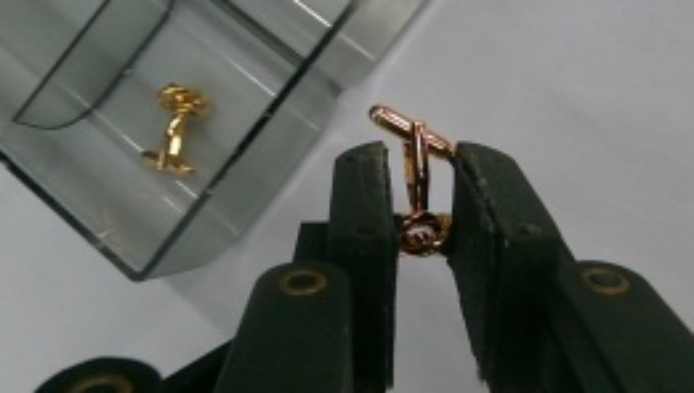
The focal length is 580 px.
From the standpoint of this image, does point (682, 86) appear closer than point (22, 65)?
Yes

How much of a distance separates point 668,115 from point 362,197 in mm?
110

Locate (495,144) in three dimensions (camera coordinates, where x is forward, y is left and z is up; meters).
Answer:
(0.159, -0.042, 0.015)

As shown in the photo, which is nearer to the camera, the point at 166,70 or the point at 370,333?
the point at 370,333

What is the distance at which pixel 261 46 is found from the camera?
0.548 ft

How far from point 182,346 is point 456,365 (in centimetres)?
7.8

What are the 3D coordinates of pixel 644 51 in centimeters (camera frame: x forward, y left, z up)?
(15.2, -8.2, 4.0)

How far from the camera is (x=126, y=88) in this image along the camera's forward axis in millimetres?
174

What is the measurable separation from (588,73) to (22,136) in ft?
0.554

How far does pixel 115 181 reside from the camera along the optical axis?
0.573ft

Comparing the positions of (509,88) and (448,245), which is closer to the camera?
(448,245)

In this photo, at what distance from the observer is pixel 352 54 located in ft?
0.491

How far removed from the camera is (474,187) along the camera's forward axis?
0.286 feet

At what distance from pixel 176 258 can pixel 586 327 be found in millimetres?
96

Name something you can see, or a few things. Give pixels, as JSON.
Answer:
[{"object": "gold cufflink", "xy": [418, 176]}]

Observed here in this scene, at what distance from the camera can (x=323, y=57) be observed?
0.409ft

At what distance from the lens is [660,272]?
149 mm

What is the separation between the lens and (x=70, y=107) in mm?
177
